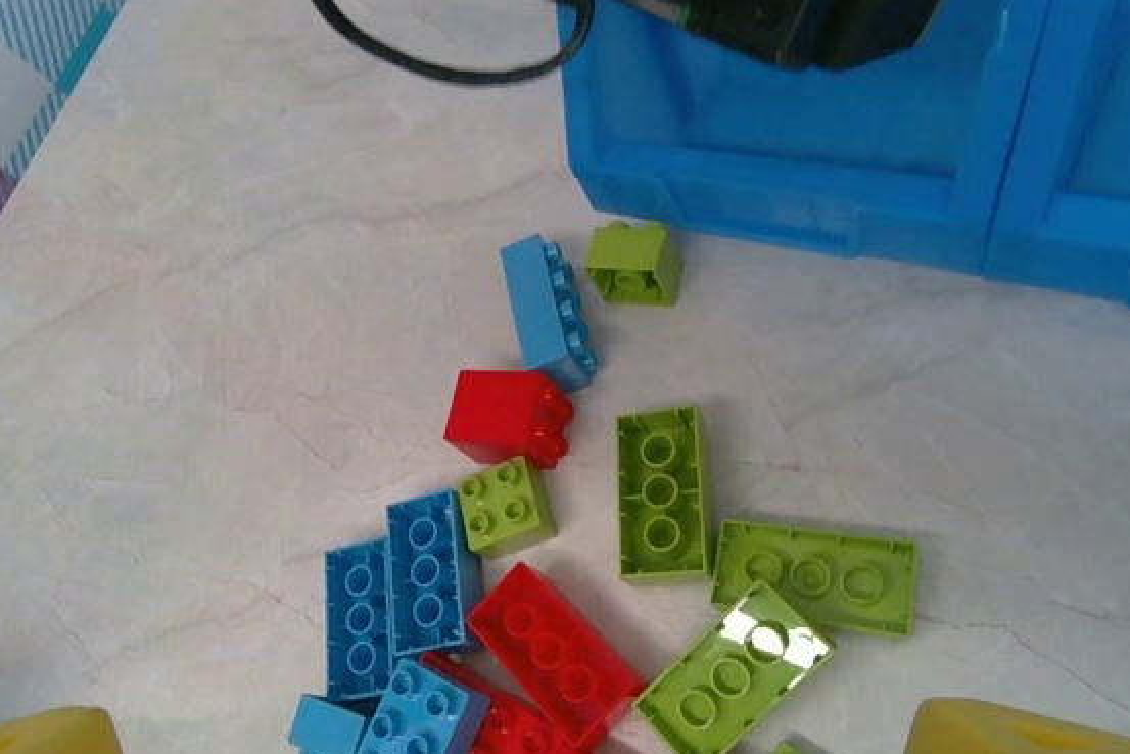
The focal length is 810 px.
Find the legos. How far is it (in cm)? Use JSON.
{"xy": [548, 654], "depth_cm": 29.2}
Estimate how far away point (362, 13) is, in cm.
51.0
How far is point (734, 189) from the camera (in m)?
0.287
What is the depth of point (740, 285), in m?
0.331
